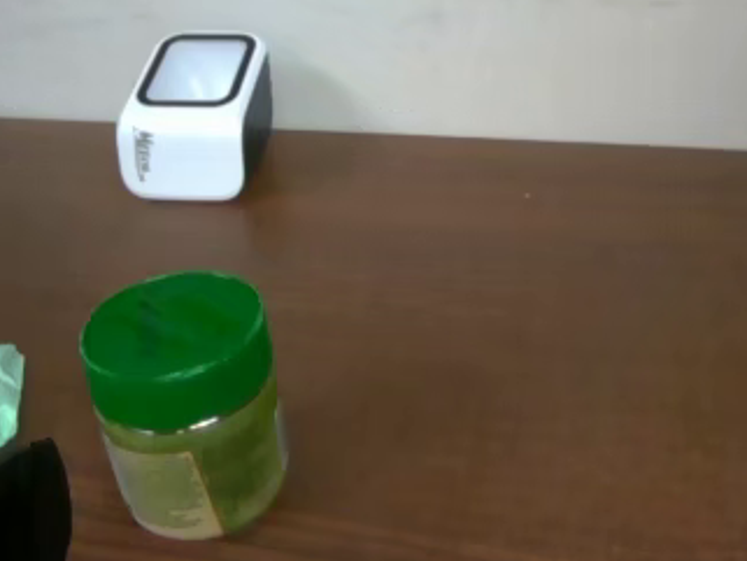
What's the camera depth reading for the green-lidded jar (centimeters)?
26.1 centimetres
Ignore everything else; how wide is the green-lidded jar (centimeters)?
6.0 centimetres
Sanity check: how long is the green-lidded jar really (centimeters)?
10.1 centimetres
